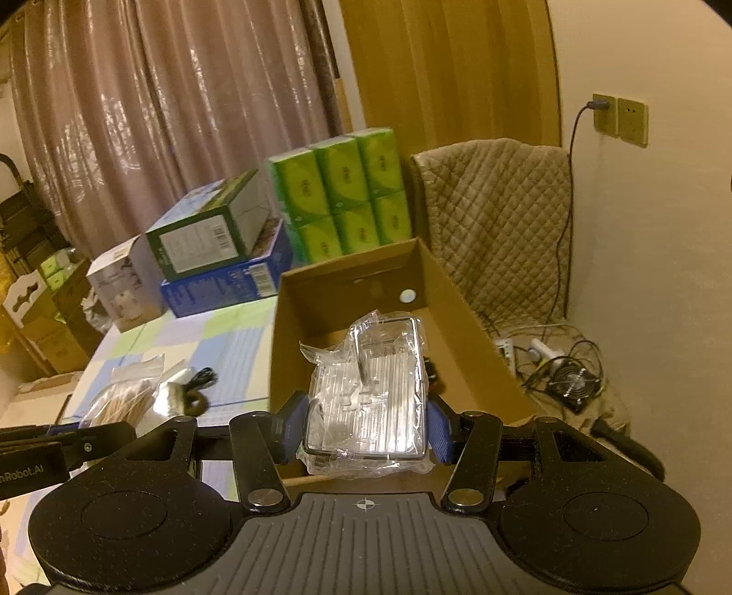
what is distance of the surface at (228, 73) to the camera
roughly 1.168 meters

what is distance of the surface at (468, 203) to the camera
roughly 0.734 meters

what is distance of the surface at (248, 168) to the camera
roughly 1.472 meters

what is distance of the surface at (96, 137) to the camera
roughly 1.174 meters

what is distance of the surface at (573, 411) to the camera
roughly 0.666 meters

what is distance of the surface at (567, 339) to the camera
roughly 0.841 meters

